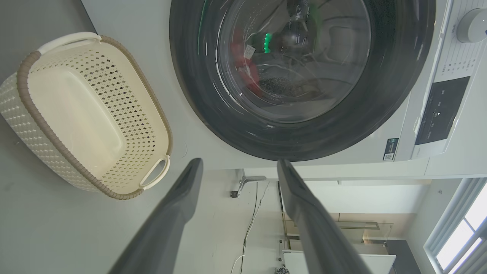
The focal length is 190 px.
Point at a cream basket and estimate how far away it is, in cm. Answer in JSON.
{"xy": [81, 111], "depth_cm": 40.7}
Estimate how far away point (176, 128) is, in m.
0.521
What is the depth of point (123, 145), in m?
0.460
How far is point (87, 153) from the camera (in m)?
0.412
